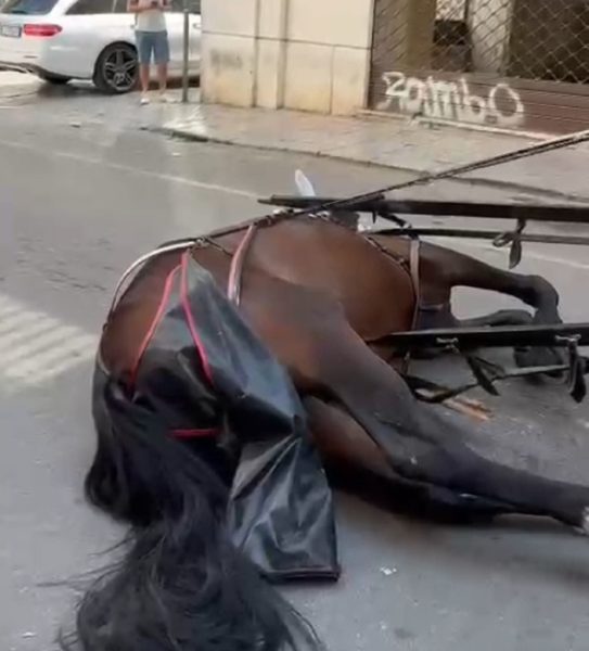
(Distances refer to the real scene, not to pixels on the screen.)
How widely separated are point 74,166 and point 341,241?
18.7ft

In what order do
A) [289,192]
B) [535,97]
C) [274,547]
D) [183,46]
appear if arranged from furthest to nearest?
[183,46] → [535,97] → [289,192] → [274,547]

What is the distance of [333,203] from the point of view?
148 inches

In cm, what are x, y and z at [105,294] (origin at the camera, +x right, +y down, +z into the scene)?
(-84, -14, 553)

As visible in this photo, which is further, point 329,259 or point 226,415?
point 329,259

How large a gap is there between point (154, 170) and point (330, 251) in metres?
5.58

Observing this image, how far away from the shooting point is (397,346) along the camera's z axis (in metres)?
3.70

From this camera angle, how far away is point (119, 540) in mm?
3270

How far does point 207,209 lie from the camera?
7.55m

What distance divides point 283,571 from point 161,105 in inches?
409

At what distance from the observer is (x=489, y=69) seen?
39.9ft

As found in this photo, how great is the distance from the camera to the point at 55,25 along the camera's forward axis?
1409 cm

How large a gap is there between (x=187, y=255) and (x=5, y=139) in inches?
303

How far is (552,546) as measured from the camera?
319 cm

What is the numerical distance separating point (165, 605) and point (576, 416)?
189 cm

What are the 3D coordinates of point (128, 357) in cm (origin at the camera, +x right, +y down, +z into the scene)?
(-43, 8, 324)

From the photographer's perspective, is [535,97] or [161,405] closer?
[161,405]

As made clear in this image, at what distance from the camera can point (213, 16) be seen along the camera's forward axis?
41.7 ft

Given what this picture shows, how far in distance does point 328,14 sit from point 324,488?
9363 millimetres

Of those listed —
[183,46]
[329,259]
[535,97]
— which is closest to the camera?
[329,259]

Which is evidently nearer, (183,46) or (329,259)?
(329,259)

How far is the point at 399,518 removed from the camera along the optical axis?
3.36 metres

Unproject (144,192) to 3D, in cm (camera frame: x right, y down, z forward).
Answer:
(-98, -87, 814)
